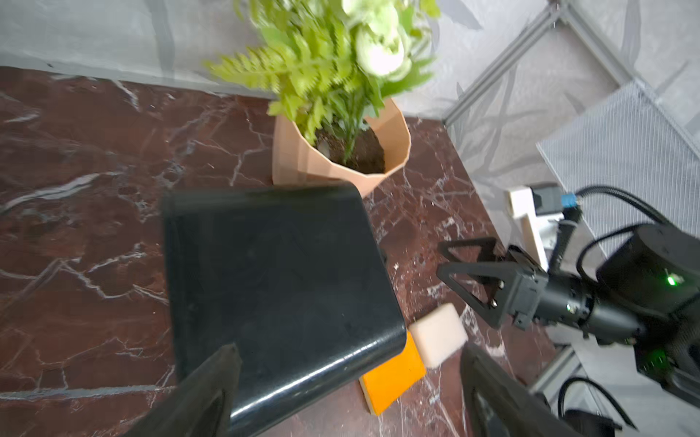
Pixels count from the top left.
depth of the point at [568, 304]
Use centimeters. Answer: Depth: 26.0 cm.
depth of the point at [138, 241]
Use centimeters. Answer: Depth: 32.6 cm.
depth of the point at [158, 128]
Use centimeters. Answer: Depth: 39.5 cm.
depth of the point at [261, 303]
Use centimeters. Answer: Depth: 19.2 cm.
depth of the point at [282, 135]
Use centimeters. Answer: Depth: 31.7 cm.
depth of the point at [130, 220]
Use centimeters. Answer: Depth: 33.1 cm.
